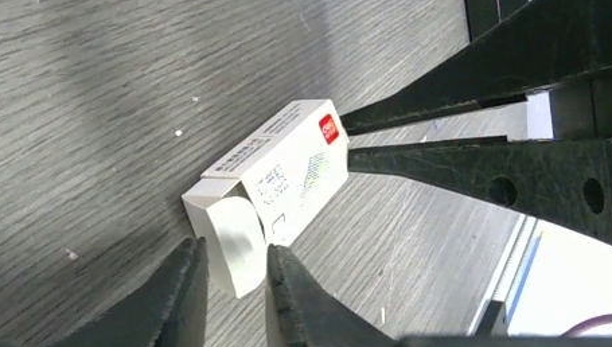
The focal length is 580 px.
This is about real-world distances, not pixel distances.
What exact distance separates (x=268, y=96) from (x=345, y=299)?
99 millimetres

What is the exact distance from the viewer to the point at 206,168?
0.540 feet

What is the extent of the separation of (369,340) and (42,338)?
7.5 cm

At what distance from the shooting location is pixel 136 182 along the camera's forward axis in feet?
0.462

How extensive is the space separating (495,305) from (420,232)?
0.178 metres

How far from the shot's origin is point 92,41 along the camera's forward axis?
12.8 centimetres

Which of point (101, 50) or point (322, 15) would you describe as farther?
point (322, 15)

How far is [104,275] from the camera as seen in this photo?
0.133m

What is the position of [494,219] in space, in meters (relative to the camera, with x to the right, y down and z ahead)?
(0.146, 0.037, 0.473)

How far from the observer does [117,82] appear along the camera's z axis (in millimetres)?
135

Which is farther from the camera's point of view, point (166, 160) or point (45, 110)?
point (166, 160)

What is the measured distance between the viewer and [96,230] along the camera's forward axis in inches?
5.12

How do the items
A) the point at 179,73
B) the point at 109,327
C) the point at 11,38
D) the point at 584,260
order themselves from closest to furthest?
the point at 109,327 < the point at 11,38 < the point at 179,73 < the point at 584,260

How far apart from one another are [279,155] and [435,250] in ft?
0.668

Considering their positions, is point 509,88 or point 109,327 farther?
point 509,88

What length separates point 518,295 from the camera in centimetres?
55.5

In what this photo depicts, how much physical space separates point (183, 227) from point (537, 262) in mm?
552

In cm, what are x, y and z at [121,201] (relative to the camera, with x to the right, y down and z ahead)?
(-4.5, 0.7, 13.7)

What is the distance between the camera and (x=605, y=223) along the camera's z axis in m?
0.126

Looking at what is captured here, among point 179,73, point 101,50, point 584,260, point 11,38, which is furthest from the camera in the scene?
point 584,260

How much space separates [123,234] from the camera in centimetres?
13.7

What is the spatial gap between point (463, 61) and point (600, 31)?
0.153 feet

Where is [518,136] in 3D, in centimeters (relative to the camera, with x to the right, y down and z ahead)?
(17.6, -3.1, 51.0)
